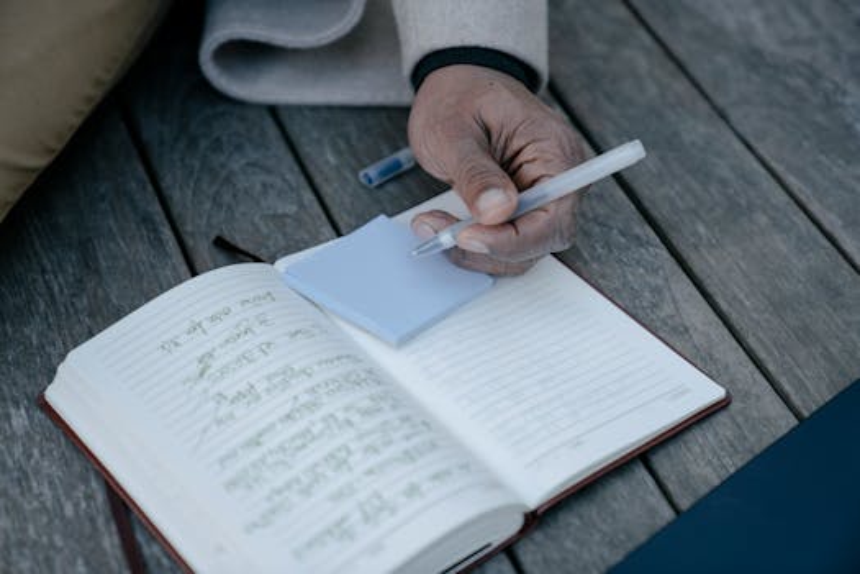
From the white pen near (549, 191) to the sleeve cuff near (475, 59) it is 11.0 cm.
From where the picture was taken, the white pen near (549, 191) is about 74.5 cm away.
The surface at (544, 123) appears at a camera distance of 78.4 cm.
Judging by eye, the sleeve cuff is 81.8 cm from the camera.
